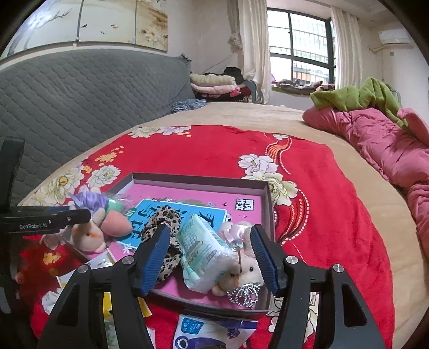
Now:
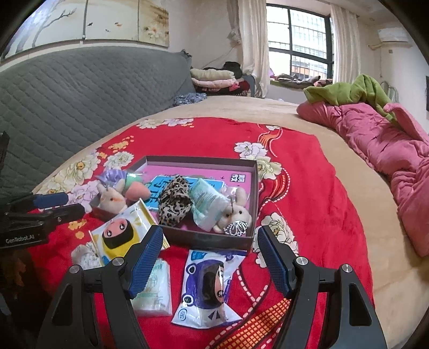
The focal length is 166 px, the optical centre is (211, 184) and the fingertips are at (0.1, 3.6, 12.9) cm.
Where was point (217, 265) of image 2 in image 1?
[217, 345]
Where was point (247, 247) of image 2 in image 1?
[259, 315]
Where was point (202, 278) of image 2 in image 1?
out of view
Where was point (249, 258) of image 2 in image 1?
[260, 325]
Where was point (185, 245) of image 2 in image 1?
[174, 307]
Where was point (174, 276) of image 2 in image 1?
[160, 345]
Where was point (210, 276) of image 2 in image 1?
out of view
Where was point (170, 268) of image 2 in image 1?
[155, 334]
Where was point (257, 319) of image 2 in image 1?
out of view
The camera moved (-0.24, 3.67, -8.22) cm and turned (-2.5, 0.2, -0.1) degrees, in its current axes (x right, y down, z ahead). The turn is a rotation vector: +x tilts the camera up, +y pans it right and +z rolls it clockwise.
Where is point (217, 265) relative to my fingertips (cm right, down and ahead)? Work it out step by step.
Match in image 1: (217, 345)
Lens distortion: too large to triangulate
Depth: about 17.5 cm
Right of the camera: about 0.7 cm
Down from the camera: about 9.4 cm
Offset = (right, down, depth) - fingertips = (0.7, 9.4, 17.5) - (0.1, 3.6, 12.9) = (0.6, 5.8, 4.6) cm
Between the fingers? no
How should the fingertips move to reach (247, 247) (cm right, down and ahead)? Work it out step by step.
Match in image 1: (259, 315)
Lens distortion: too large to triangulate
Depth: about 20.1 cm
Right of the camera: about 4.6 cm
Down from the camera: about 8.2 cm
Offset = (right, down, depth) - fingertips = (4.6, 8.2, 20.1) - (0.1, 3.6, 12.9) = (4.5, 4.6, 7.2) cm
Between the fingers? no
